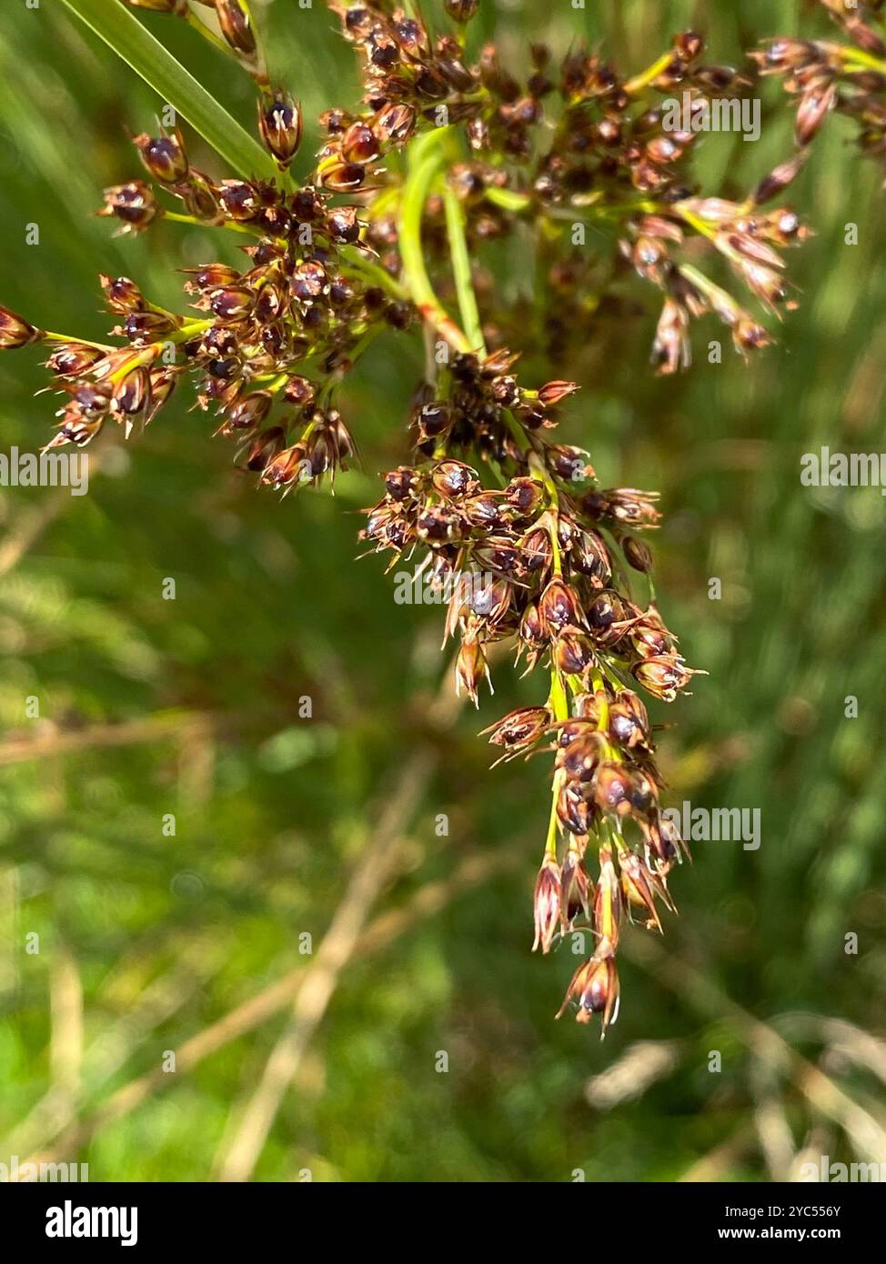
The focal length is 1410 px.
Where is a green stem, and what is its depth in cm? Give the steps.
Pixel: (411, 236)
Edge pixels: (416, 140), (457, 350)
Size in the image = sqrt((457 - 416)^2 + (350 - 140)^2) = 214 px
Physical size ≈ 1.1 cm
Depth = focal length * physical size / size in the image = 1410 * 1.1 / 214 = 7.2 cm
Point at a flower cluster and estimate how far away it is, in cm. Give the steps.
Pixel: (557, 626)
Edge pixels: (470, 358), (612, 1015)
Size in the image = sqrt((612 - 470)^2 + (1015 - 358)^2) = 672 px
Physical size ≈ 2.9 cm
Depth = focal length * physical size / size in the image = 1410 * 2.9 / 672 = 6.1 cm
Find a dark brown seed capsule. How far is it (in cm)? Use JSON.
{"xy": [281, 126], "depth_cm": 6.2}
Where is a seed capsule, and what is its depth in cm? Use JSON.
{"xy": [546, 904], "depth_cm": 6.2}
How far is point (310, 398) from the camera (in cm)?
6.3
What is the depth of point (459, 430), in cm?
6.6
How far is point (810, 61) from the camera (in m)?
0.072
